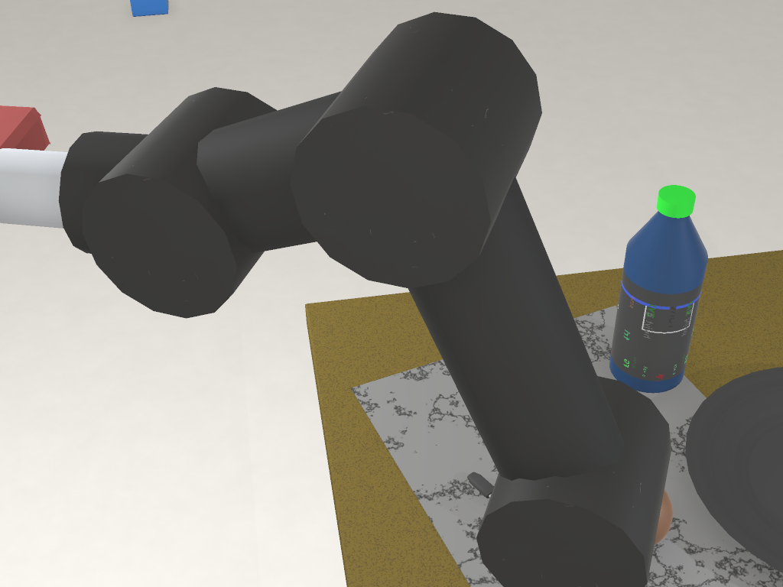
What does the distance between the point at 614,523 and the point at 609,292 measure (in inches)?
21.88

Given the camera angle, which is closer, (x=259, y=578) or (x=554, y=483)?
(x=554, y=483)

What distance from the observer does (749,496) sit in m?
0.852

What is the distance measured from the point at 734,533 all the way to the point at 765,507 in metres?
0.056

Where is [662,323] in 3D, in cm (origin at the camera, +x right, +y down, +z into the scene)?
(23.4, 2.6, 90.7)

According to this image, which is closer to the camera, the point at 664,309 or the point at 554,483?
the point at 554,483

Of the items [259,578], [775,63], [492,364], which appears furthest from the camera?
[775,63]

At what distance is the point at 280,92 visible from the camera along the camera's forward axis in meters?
3.427

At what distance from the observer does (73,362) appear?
2.401 metres

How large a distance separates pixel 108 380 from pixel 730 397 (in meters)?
1.705

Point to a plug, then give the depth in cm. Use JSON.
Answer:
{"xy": [481, 484], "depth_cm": 86.7}

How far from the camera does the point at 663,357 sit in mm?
930

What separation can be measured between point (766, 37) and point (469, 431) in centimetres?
320.8

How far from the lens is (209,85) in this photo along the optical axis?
347.9cm

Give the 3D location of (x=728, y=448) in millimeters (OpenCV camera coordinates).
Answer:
(284, 131, 888)

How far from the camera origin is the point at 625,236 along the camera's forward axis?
2755 mm

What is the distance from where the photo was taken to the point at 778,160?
304.3 cm

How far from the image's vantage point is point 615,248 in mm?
2715
